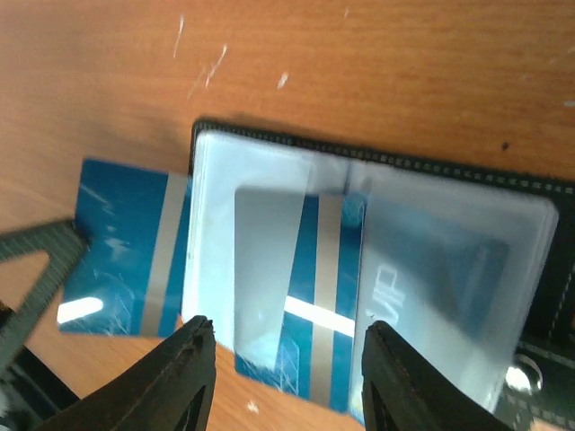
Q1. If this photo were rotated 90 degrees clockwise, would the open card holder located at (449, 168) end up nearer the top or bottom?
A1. Bottom.

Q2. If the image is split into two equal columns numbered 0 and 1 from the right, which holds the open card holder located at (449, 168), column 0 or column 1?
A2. Column 0.

